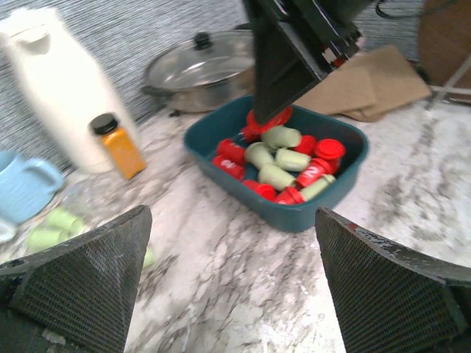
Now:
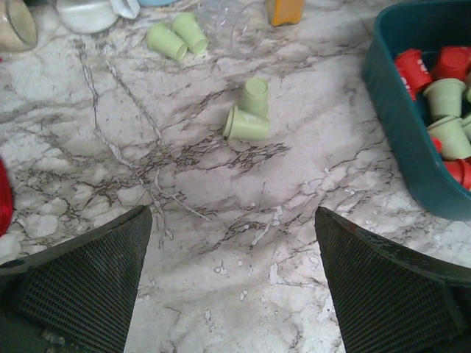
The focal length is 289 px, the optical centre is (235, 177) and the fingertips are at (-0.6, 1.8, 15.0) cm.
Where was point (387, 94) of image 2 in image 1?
[220, 178]
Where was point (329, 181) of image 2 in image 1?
[218, 259]
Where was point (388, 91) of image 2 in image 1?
[219, 176]
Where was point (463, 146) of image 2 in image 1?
[285, 177]
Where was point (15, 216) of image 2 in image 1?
out of view
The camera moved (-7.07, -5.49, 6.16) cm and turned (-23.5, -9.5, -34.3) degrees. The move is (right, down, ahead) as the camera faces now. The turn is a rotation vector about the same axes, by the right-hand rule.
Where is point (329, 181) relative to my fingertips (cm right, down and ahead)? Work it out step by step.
Same point in image 1: (218, 259)
Lens distortion: small
Without the rotation = (218, 259) rotated by (23.5, 9.5, 34.3) degrees = (256, 136)
Shift in x = 256 - 329 = -73 px
Pixels from centre = 256 - 235 = 21 px
Depth = (focal length * move right - pixels from centre * move ahead) / shift = (289 * (-7.07) - 21 * 6.16) / (-73) = (-2043.23 - 129.36) / (-73) = -2172.59 / (-73) = 29.8 cm
Right of the camera = (x - centre x) * depth / focal length = (329 - 235) * 29.8 / 289 = 9.7 cm
Down from the camera = (y - centre y) * depth / focal length = (181 - 177) * 29.8 / 289 = 0.4 cm
Offset = (right, down, depth) - fingertips = (9.7, 0.4, 29.8) - (-0.6, 1.8, 15.0) = (10.3, -1.4, 14.8) cm
Between the fingers? no
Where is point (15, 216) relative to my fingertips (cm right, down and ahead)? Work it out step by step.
Same point in image 1: out of view, so can't triangulate
Estimated depth ~ 27.6 cm
Right of the camera ~ -21.3 cm
Down from the camera ~ 3.8 cm
Offset = (right, down, depth) - fingertips = (-21.3, 3.8, 27.6) - (-0.6, 1.8, 15.0) = (-20.7, 2.0, 12.6) cm
Between the fingers? no
